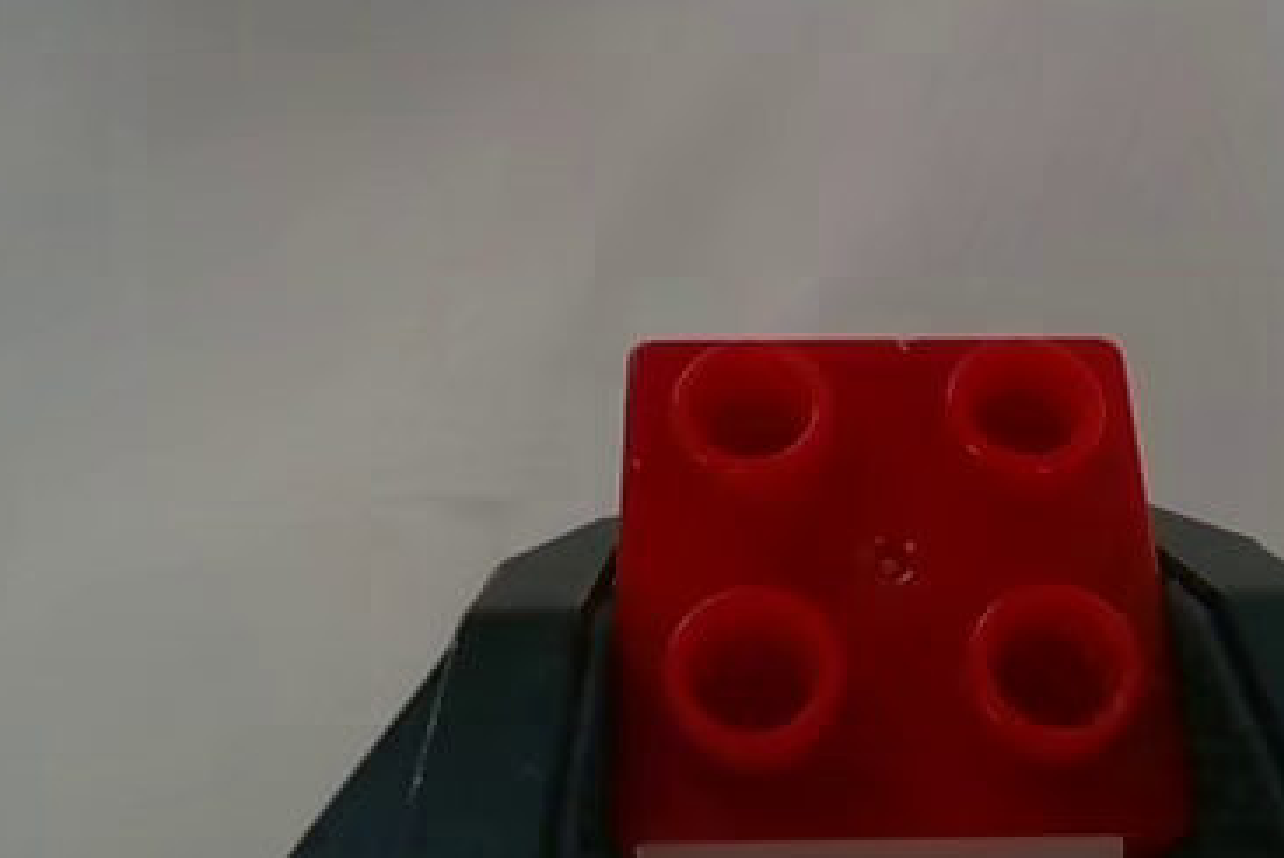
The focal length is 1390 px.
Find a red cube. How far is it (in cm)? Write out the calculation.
Position in the image: (890, 632)
Endpoints: (621, 646), (1166, 646)
Apparent span = 1166 - 621 = 545 px
Actual span ≈ 3.1 cm
Distance = focal length × actual span / apparent span = 1390 × 3.1 / 545 = 7.9 cm
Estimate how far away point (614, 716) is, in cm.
7.6
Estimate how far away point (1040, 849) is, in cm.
7.5
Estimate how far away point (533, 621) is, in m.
0.075
